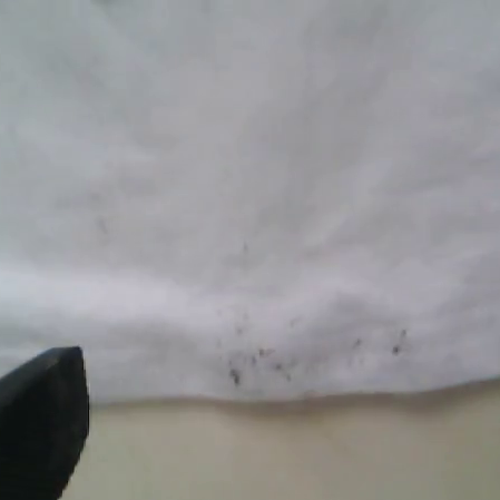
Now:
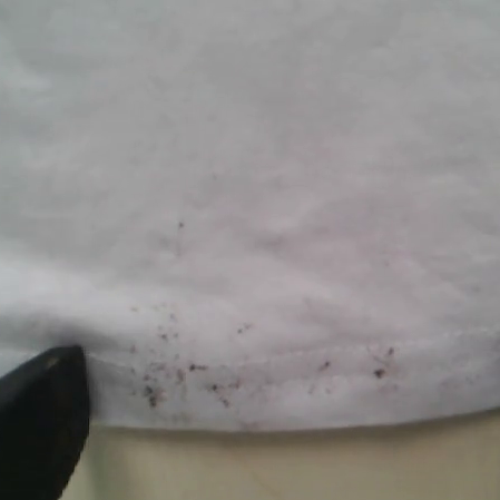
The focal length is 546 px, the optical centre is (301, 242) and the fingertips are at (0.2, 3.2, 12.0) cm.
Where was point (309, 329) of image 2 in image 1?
[342, 316]
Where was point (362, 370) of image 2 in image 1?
[384, 347]
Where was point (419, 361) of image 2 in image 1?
[427, 339]
